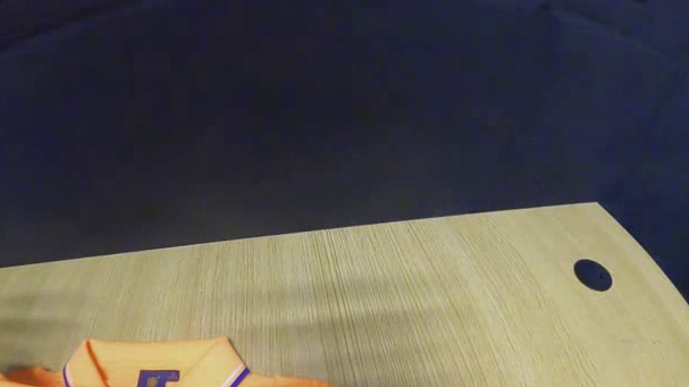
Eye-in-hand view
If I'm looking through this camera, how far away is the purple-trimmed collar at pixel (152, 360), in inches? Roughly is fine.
10
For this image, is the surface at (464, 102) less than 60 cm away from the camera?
yes
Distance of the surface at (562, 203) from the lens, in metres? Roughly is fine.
0.43
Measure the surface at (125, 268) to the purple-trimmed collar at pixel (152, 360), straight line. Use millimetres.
147
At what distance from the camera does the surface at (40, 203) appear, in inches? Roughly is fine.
11
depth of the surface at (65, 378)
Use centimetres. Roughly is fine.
20
